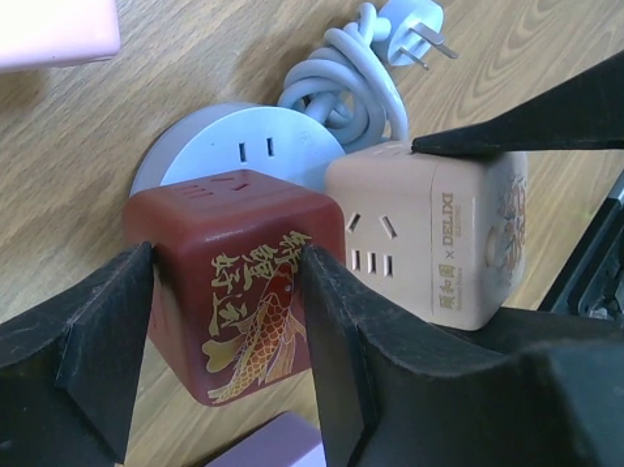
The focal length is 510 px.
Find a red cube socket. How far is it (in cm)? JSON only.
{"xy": [230, 232], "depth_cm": 13.4}
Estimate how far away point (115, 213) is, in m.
0.211
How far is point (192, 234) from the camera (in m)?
0.132
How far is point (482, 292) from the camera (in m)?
0.160
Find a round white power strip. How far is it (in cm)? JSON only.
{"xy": [282, 144], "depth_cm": 20.8}
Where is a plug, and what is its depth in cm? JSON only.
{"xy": [432, 222], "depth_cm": 16.1}
